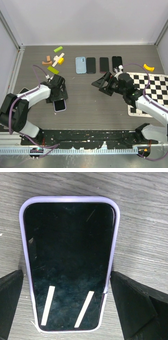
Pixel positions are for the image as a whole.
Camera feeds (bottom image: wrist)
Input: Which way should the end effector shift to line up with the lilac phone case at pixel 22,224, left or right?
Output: left
